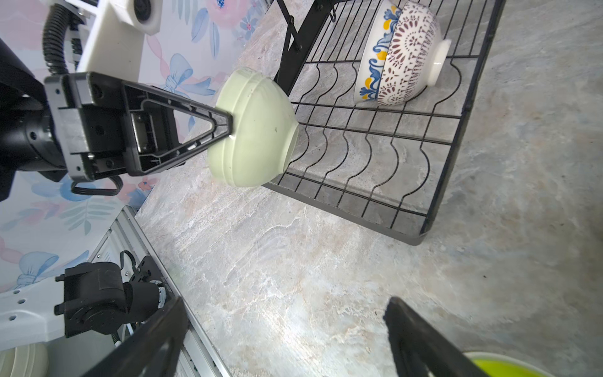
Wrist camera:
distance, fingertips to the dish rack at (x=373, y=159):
271 millimeters
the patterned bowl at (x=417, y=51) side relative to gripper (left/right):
Right
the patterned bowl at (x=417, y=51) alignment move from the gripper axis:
151 millimeters to the right, 111 millimeters up
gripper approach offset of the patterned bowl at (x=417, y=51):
228 millimeters
